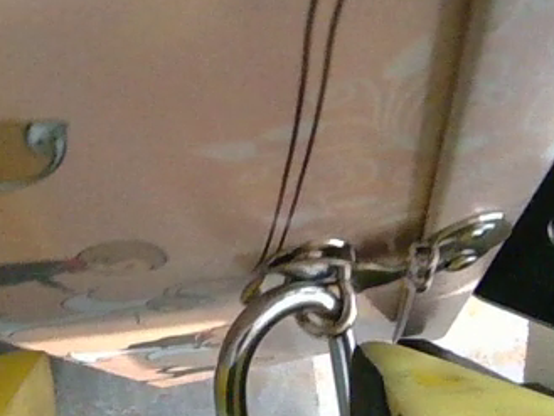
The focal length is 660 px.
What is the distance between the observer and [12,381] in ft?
0.259

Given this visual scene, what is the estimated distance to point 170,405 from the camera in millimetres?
266

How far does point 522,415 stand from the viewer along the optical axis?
0.077 metres

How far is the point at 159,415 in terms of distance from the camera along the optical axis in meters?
0.253

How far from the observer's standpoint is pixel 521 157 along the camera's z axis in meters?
0.085

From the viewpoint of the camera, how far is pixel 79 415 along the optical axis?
19.4cm
